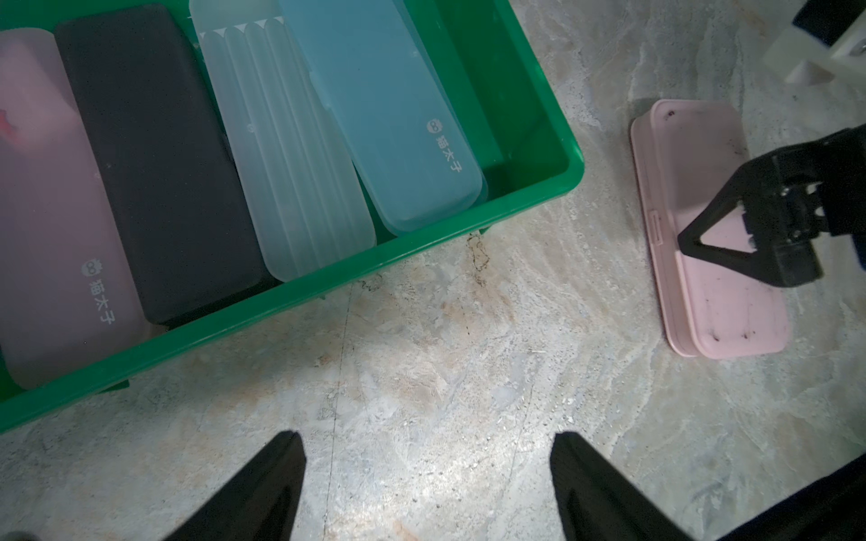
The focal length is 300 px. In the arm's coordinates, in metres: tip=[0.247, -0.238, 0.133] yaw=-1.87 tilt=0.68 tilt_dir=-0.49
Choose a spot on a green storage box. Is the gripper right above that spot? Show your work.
Green storage box: pixel (515, 126)
Going straight down, the gripper lands at: (403, 383)
Gap right in the picture ≈ 0.082 m
Gap up in the picture ≈ 0.178 m
Picture right, in the arm's axes = (cos(yaw), sin(yaw)) = (cos(-1.87), sin(-1.87)) = (-0.295, -0.956)
Picture up, in the arm's axes = (-sin(yaw), cos(yaw)) = (0.956, -0.295)
Move = gap right × picture right + gap up × picture up = 0.082 × (-0.295, -0.956) + 0.178 × (0.956, -0.295) = (0.146, -0.131) m
Target = tip + move = (0.247, -0.238) + (0.146, -0.131) = (0.393, -0.369) m
Distance to move = √(0.146² + (-0.131)²) = 0.196 m
Lined up (within 0.02 m)? 0.196 ≥ 0.02, so no
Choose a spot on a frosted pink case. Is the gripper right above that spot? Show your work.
Frosted pink case: pixel (723, 312)
Going straight down, the gripper lands at: (403, 383)
Gap right in the picture ≈ 0.266 m
Gap up in the picture ≈ 0.049 m
Picture right, in the arm's axes = (cos(yaw), sin(yaw)) = (cos(-1.87), sin(-1.87)) = (-0.295, -0.956)
Picture up, in the arm's axes = (-sin(yaw), cos(yaw)) = (0.956, -0.295)
Move = gap right × picture right + gap up × picture up = 0.266 × (-0.295, -0.956) + 0.049 × (0.956, -0.295) = (-0.032, -0.269) m
Target = tip + move = (0.247, -0.238) + (-0.032, -0.269) = (0.215, -0.507) m
Distance to move = √((-0.032)² + (-0.269)²) = 0.271 m
Lined up (within 0.02 m)? 0.271 ≥ 0.02, so no
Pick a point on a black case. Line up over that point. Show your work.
Black case: pixel (158, 139)
Going straight down, the gripper lands at: (403, 383)
Gap right in the picture ≈ -0.159 m
Gap up in the picture ≈ 0.147 m
Picture right, in the arm's axes = (cos(yaw), sin(yaw)) = (cos(-1.87), sin(-1.87)) = (-0.295, -0.956)
Picture up, in the arm's axes = (-sin(yaw), cos(yaw)) = (0.956, -0.295)
Move = gap right × picture right + gap up × picture up = -0.159 × (-0.295, -0.956) + 0.147 × (0.956, -0.295) = (0.187, 0.109) m
Target = tip + move = (0.247, -0.238) + (0.187, 0.109) = (0.434, -0.129) m
Distance to move = √(0.187² + 0.109²) = 0.216 m
Lined up before moving (within 0.02 m)? 0.216 ≥ 0.02, so no
